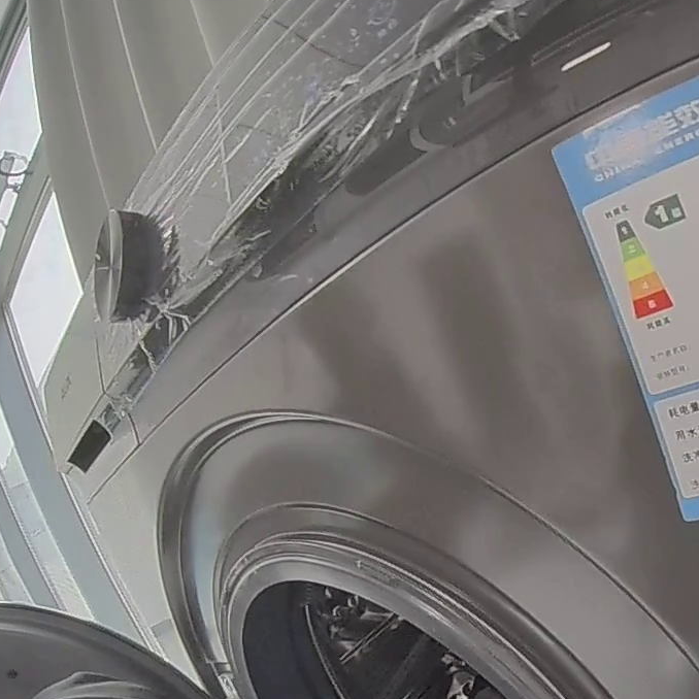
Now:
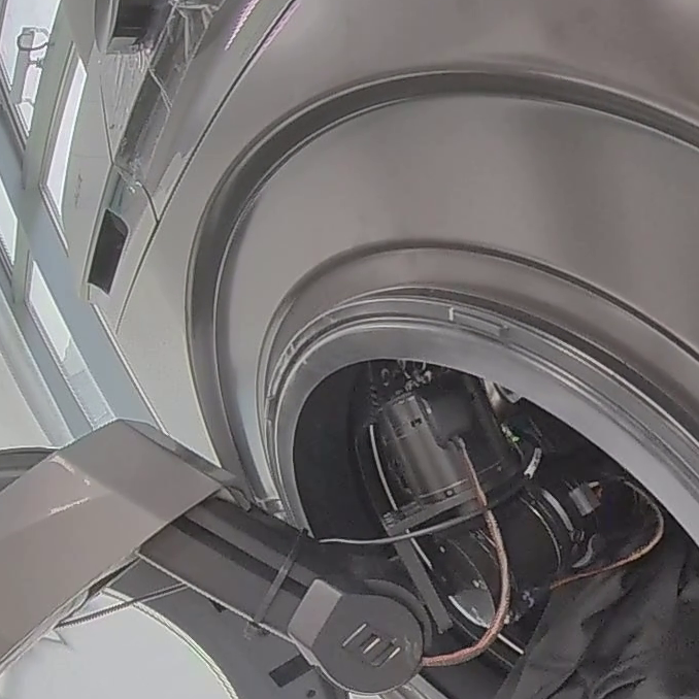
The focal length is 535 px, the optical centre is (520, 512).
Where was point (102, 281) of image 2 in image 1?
[80, 463]
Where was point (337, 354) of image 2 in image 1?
[275, 573]
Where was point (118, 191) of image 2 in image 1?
[106, 412]
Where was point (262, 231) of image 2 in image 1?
[221, 471]
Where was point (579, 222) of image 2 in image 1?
[431, 518]
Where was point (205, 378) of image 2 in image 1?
[167, 562]
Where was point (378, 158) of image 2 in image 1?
[305, 451]
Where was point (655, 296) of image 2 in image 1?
[480, 566]
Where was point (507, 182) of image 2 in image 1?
[387, 487]
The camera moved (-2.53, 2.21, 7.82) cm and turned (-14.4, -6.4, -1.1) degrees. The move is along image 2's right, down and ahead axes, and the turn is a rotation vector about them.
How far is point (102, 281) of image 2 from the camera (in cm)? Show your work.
Match in image 1: (80, 463)
Lens distortion: too large to triangulate
Depth ~ 30.3 cm
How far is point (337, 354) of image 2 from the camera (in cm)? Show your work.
Match in image 1: (275, 573)
Lens distortion: too large to triangulate
Depth ~ 20.4 cm
